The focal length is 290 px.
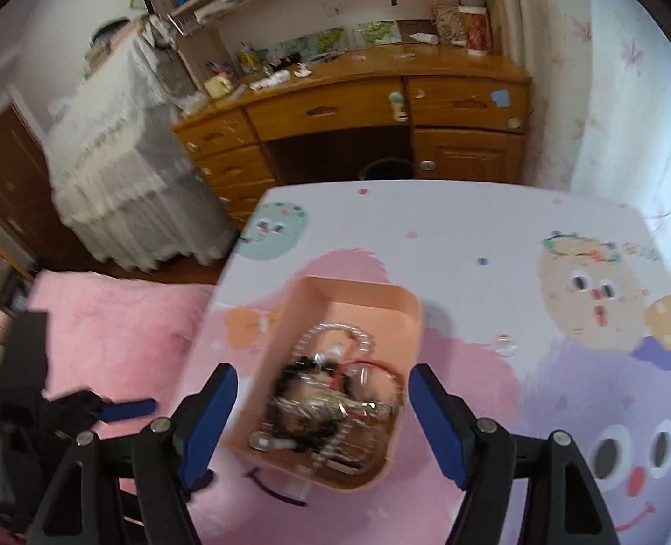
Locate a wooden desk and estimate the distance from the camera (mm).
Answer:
[369, 105], 691 mm

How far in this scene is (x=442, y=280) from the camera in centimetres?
28.9

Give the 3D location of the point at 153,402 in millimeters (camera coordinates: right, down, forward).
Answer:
(-157, 111, 191)

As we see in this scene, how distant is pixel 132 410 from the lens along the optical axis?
6.82 inches

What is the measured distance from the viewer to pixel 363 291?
0.889ft

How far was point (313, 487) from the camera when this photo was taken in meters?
0.197

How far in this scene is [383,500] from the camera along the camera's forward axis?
17.8 cm

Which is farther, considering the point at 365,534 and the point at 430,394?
the point at 365,534

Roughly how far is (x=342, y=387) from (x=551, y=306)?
23.1 centimetres

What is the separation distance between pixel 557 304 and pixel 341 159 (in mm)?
1094

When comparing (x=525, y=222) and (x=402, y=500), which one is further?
(x=525, y=222)

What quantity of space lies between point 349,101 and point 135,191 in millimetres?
1015

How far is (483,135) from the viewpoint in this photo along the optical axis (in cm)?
65.7

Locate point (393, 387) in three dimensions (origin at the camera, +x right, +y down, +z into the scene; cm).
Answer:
(5.2, 10.1, 23.5)

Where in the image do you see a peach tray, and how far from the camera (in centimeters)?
[359, 294], 27.6 centimeters

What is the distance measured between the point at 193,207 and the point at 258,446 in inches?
46.43

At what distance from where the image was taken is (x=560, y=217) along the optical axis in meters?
0.294

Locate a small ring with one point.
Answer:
(504,343)

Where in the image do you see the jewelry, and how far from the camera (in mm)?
(322, 406), 214 mm

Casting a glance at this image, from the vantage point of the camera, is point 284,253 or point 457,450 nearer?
point 457,450

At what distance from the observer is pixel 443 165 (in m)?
0.786
